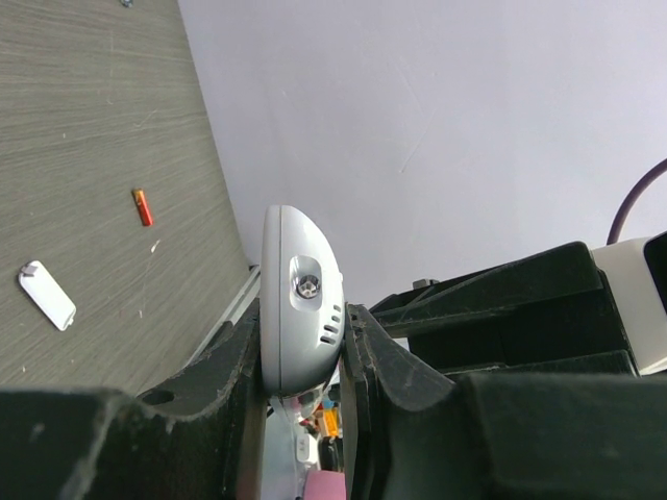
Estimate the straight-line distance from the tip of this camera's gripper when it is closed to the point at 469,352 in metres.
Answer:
0.10

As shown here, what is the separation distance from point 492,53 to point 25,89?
2.137 feet

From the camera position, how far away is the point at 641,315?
196mm

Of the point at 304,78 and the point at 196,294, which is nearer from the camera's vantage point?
the point at 196,294

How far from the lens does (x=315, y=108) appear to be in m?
0.77

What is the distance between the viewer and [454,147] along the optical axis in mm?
775

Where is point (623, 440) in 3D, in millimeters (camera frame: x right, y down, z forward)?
(21, 14, 33)

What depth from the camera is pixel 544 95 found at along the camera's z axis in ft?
2.42

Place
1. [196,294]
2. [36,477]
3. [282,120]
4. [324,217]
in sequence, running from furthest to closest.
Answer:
[324,217]
[282,120]
[196,294]
[36,477]

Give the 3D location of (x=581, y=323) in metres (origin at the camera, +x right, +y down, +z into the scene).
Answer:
(0.108, 0.032, 0.200)

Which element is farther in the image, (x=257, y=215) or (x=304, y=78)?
(x=257, y=215)

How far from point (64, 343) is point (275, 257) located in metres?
0.35

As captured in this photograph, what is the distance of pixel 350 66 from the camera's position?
2.452ft

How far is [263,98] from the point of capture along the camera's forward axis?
77.3 cm

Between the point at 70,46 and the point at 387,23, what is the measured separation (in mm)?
480

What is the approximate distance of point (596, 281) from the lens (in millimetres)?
194

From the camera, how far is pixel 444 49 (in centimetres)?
72.9

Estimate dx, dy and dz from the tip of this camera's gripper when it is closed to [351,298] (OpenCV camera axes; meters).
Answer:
(0.043, 0.076, 0.733)

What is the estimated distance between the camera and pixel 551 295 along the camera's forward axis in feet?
0.64

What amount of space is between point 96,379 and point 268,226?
377 mm

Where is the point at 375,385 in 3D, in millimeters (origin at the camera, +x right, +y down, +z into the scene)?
(7, 24, 78)

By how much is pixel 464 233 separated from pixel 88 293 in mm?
625

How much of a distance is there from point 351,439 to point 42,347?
33.8 centimetres

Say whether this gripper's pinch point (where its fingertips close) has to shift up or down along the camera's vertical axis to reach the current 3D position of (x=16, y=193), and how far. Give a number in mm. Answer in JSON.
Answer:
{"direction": "up", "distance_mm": 63}

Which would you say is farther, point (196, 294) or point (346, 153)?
point (346, 153)

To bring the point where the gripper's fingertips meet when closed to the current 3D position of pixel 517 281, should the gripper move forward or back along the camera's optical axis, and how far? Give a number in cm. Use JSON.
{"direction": "forward", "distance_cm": 5.2}

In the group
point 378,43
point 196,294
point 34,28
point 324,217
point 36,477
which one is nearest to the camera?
point 36,477
